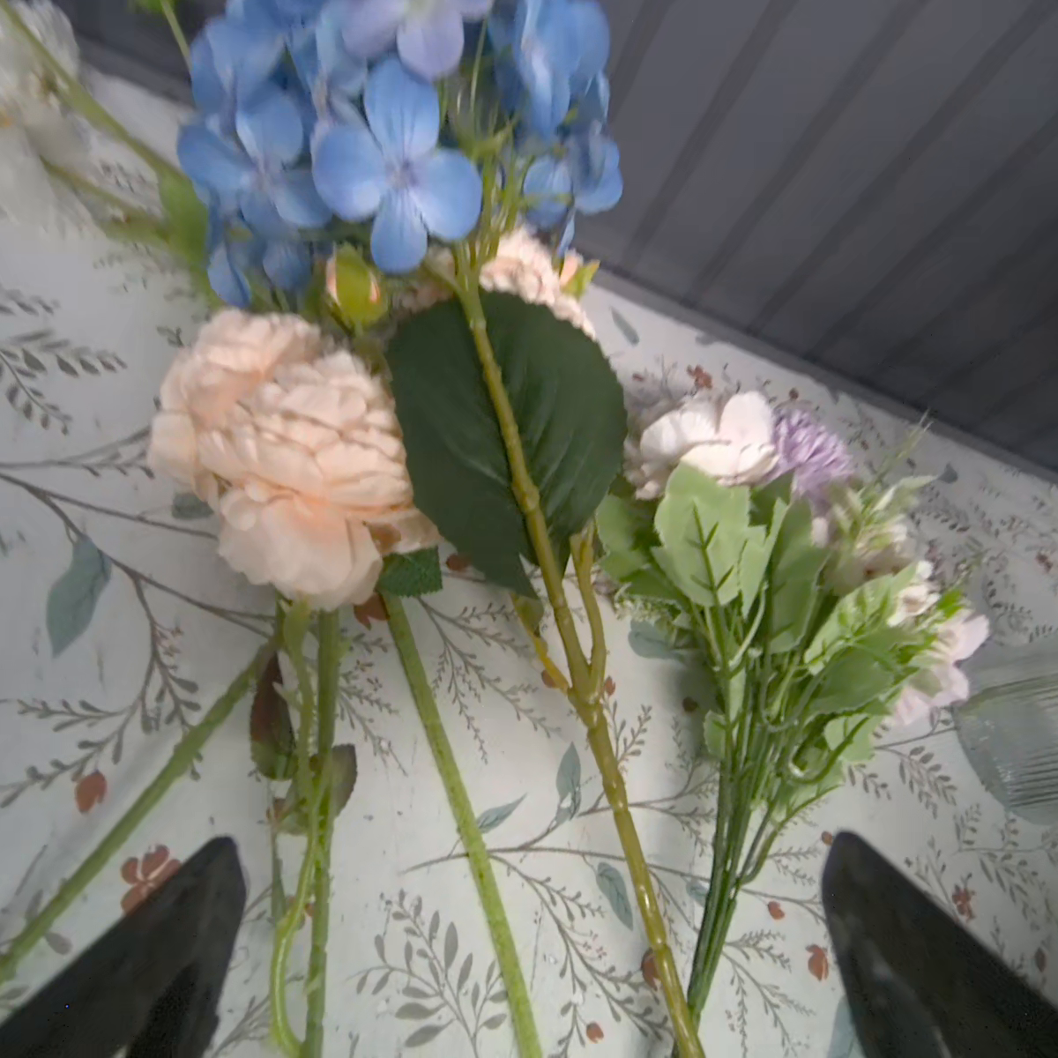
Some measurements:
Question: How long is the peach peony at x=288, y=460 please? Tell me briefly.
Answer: Taking its longest dimension, the peach peony at x=288, y=460 measures about 9.7 cm.

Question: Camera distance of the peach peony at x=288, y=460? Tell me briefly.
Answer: Seen from the camera, the peach peony at x=288, y=460 lies at a depth of 15.7 cm.

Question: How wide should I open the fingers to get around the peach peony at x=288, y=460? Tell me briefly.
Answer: Measured across, the peach peony at x=288, y=460 comes to 6.0 cm.

